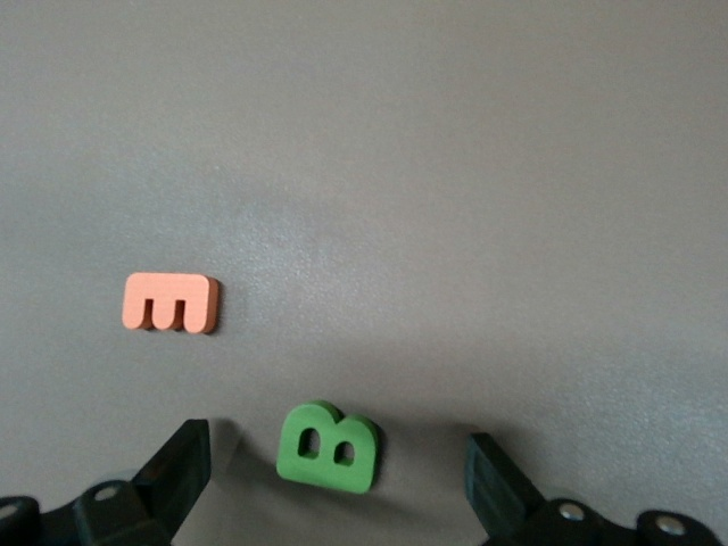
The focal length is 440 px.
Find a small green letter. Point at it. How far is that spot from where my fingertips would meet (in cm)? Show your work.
Where the fingertips would meet: pixel (339, 444), depth ≈ 16.4 cm
Small green letter: pixel (324, 466), depth ≈ 14.0 cm
Ahead = object depth - fingertip depth = 14.0 - 16.4 = -2.4 cm
Right of the fingertips ≈ -0.3 cm
Down from the fingertips ≈ -0.2 cm
Straight-line distance = sqrt(ahead^2 + right^2 + down^2) = sqrt((-2.4)^2 + (-0.3)^2 + (-0.2)^2) = 2.4 cm
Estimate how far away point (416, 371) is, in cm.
14.7
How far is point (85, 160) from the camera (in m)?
0.171
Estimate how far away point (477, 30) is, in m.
0.157
